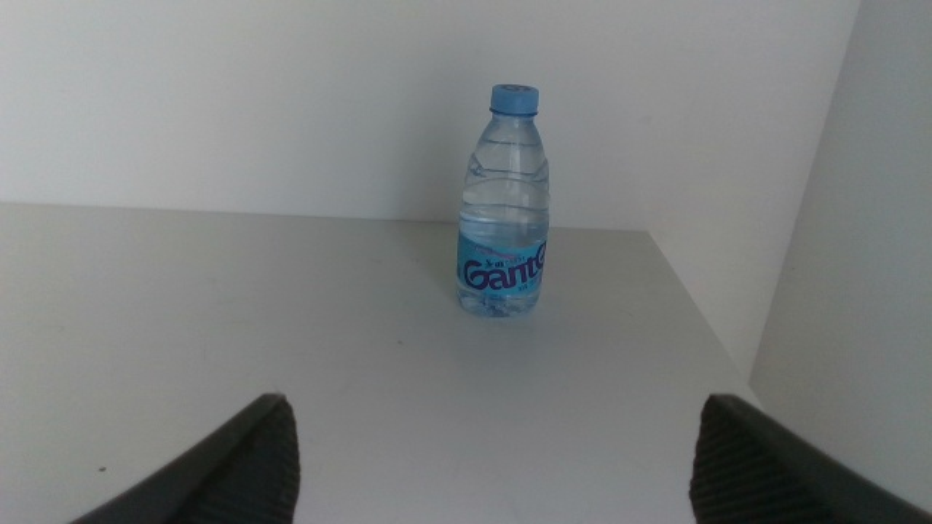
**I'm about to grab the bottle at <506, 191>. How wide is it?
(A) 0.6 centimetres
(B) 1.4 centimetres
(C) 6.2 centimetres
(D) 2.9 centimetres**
C

